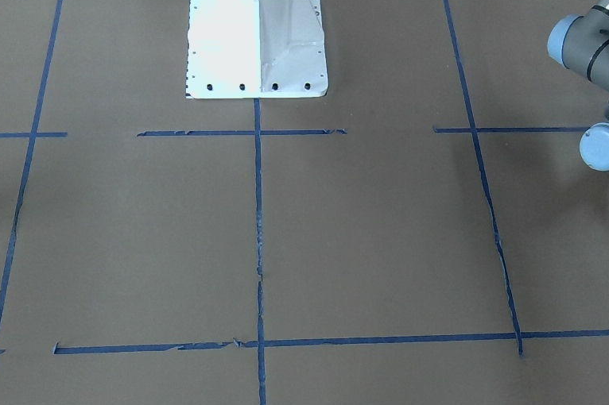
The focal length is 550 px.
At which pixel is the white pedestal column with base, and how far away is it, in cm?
(242, 43), 100.0 cm
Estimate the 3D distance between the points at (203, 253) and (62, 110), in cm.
39.8
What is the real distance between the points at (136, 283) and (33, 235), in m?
0.190
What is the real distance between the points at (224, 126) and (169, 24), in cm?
27.4
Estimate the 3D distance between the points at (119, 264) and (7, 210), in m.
0.219
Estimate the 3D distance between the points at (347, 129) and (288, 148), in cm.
11.9
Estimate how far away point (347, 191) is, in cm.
96.0
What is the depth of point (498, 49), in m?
1.112
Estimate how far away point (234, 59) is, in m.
1.037
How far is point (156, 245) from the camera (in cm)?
89.3
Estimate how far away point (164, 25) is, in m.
1.093
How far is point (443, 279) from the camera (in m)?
0.894
